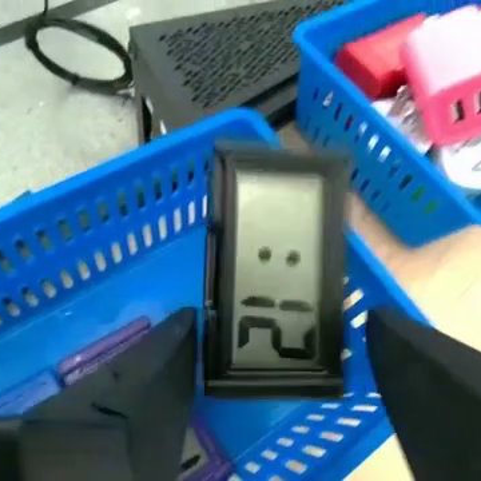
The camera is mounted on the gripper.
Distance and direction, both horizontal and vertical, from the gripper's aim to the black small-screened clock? Left by 0.3 cm, up by 1.4 cm
